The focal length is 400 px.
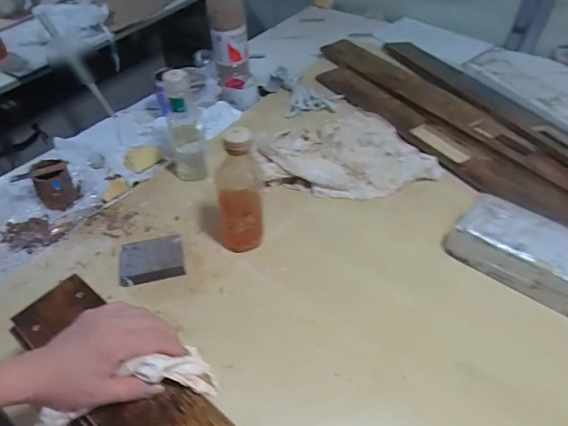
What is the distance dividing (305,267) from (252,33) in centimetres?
83.6

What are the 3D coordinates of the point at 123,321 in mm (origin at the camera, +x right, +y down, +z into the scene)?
(-157, 106, 374)

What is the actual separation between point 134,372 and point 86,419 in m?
0.063

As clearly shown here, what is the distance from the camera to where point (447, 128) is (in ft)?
2.791

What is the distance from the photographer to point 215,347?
52.7 cm

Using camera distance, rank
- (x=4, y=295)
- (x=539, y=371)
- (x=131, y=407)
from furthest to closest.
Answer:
1. (x=4, y=295)
2. (x=539, y=371)
3. (x=131, y=407)

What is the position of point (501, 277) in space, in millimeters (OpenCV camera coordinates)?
(315, 96, 606)

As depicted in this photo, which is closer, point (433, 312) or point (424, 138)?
point (433, 312)

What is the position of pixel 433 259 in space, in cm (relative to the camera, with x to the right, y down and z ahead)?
(22.9, 7.3, 63.3)

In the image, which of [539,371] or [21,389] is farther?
[539,371]

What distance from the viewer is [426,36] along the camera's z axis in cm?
132.3

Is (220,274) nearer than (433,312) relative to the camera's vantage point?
No

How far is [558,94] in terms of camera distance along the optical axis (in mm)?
900

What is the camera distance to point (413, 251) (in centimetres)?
64.3

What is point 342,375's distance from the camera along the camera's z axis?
0.507 metres

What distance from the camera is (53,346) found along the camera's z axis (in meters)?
0.356

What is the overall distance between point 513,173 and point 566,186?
0.262ft

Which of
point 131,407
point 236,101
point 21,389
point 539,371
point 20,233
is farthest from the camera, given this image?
point 236,101

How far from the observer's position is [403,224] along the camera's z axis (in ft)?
2.238

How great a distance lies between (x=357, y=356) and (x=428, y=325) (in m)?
0.105

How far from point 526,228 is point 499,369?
20.2 centimetres

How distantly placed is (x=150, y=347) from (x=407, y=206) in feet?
1.654

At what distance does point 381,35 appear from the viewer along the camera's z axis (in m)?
1.242
